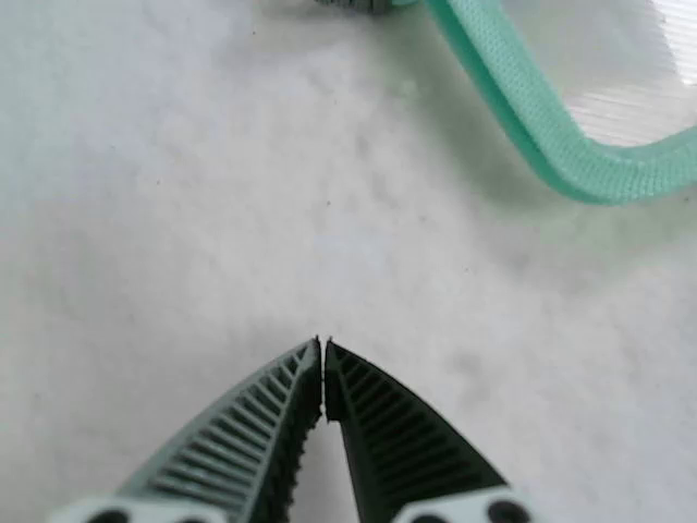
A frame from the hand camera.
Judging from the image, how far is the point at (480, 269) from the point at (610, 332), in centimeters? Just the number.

4.8

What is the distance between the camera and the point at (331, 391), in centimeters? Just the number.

12.2

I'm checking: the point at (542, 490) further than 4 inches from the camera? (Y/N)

Y.

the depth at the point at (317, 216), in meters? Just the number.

0.181

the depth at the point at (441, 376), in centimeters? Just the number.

17.2

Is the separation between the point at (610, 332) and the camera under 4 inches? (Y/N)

N.

